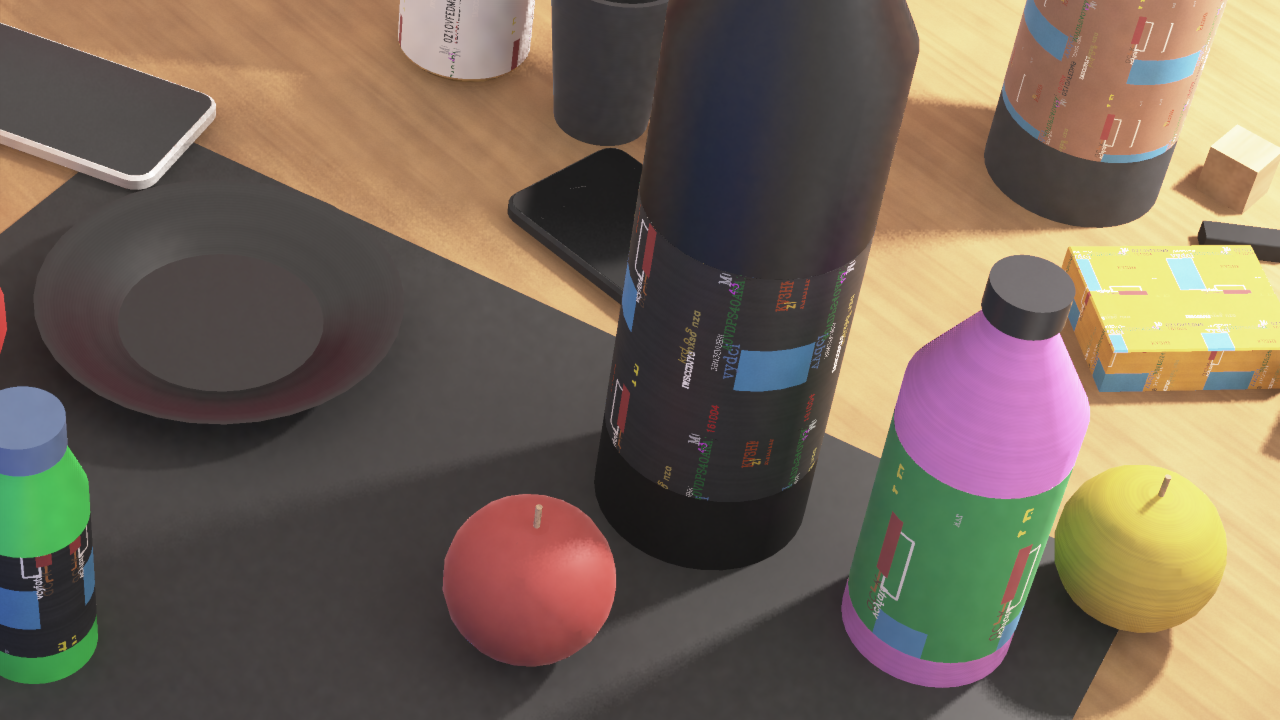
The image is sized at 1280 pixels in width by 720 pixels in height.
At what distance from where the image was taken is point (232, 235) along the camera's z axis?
1.019m

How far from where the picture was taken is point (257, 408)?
0.934 meters

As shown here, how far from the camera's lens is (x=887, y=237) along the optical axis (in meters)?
1.088

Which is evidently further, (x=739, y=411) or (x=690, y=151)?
(x=739, y=411)

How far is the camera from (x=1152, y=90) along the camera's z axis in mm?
1058

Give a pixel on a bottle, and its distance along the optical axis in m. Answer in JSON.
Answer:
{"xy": [969, 484], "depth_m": 0.815}

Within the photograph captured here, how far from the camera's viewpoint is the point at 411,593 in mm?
893

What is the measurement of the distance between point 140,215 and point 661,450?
0.278m

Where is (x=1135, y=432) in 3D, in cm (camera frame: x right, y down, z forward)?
(21.7, 3.2, 101.1)

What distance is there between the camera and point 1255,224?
1.130 m

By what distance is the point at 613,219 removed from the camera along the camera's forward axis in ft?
3.474

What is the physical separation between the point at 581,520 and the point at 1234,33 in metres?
0.575

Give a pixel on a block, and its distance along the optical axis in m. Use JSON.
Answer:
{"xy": [1239, 169], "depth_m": 1.122}

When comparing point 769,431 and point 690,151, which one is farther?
point 769,431

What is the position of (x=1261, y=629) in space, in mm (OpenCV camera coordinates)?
(251, 109, 935)

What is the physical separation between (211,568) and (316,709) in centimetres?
7.9

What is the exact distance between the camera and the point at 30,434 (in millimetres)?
771

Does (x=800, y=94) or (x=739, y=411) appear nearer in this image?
(x=800, y=94)

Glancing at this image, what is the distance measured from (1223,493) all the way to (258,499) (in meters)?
0.408
